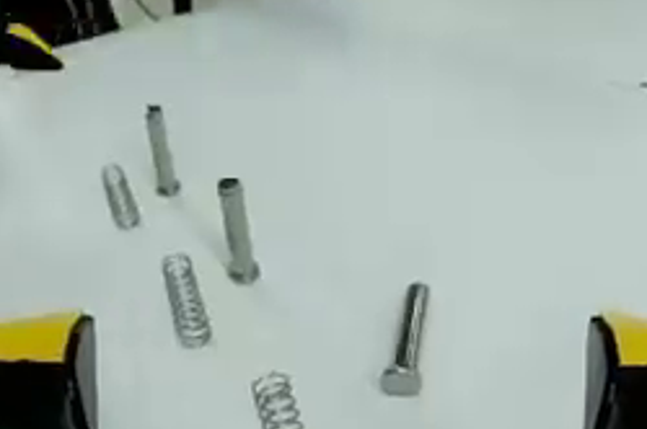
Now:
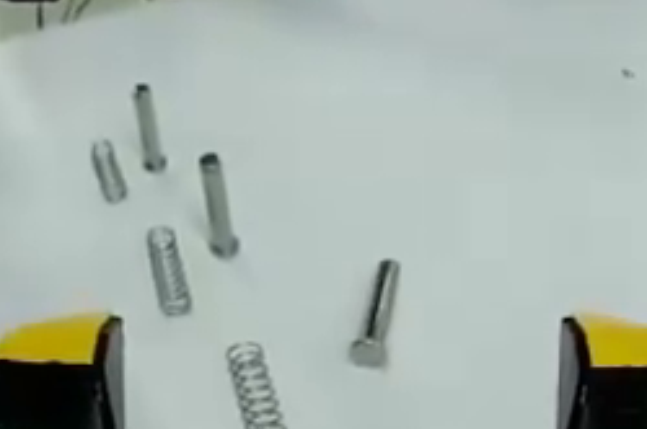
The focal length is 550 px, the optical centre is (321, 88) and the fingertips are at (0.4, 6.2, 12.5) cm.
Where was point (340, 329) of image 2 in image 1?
[370, 357]
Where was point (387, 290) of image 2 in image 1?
[418, 315]
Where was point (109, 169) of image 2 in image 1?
[121, 194]
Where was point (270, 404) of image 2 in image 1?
out of view
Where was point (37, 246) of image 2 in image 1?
[46, 272]
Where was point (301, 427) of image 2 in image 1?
out of view
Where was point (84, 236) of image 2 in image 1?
[95, 263]
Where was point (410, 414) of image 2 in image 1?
out of view
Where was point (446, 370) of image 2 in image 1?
[477, 391]
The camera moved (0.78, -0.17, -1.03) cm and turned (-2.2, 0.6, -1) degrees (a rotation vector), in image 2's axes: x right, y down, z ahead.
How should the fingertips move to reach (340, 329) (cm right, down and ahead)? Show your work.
In image 1: (370, 357)
Lens distortion: too large to triangulate
Depth by eye ~ 23.8 cm
Right of the camera ~ 0.9 cm
Down from the camera ~ 11.2 cm
From the fingertips = (right, down, depth) - fingertips = (0.9, 11.2, 23.8) - (0.4, 6.2, 12.5) = (0.5, 5.0, 11.3) cm
If I closed now, would that point be between the fingertips? no
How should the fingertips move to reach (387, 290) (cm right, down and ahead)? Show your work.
In image 1: (418, 315)
Lens distortion: too large to triangulate
Depth by eye ~ 25.1 cm
Right of the camera ~ 3.2 cm
Down from the camera ~ 9.8 cm
From the fingertips = (right, down, depth) - fingertips = (3.2, 9.8, 25.1) - (0.4, 6.2, 12.5) = (2.8, 3.6, 12.6) cm
If I closed now, would that point be between the fingertips? no
